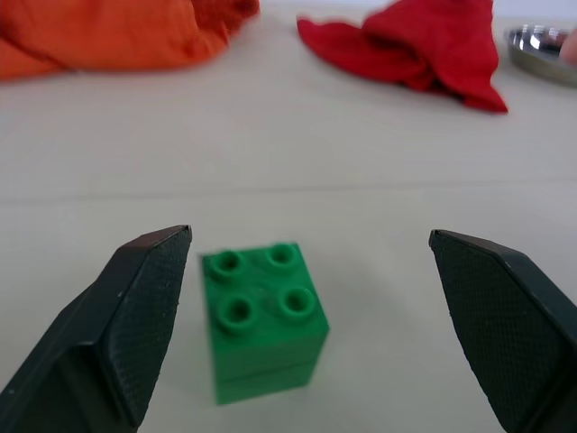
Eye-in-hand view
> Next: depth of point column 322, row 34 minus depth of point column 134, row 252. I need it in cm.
Measured from the camera, point column 322, row 34 sits behind point column 134, row 252 by 30cm.
